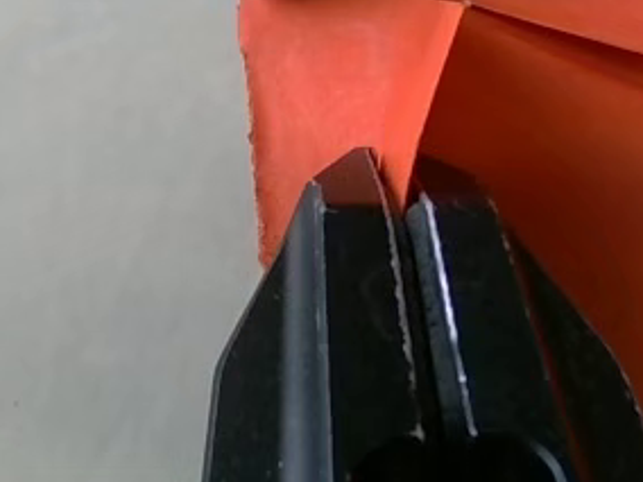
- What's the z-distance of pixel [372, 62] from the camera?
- About 104 millimetres.
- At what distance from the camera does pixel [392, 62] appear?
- About 103 millimetres.
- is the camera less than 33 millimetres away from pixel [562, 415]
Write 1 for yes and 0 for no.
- 0
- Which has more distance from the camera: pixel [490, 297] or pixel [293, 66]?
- Pixel [293, 66].
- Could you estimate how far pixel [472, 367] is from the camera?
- About 64 millimetres.
